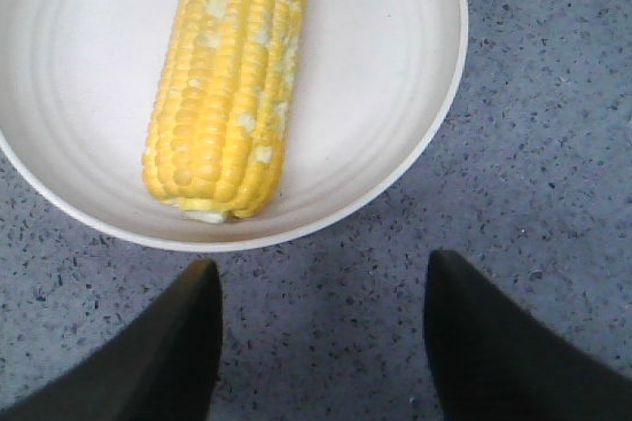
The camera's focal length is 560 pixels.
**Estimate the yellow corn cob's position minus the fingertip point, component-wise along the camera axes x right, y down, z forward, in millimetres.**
-34, -28, 58

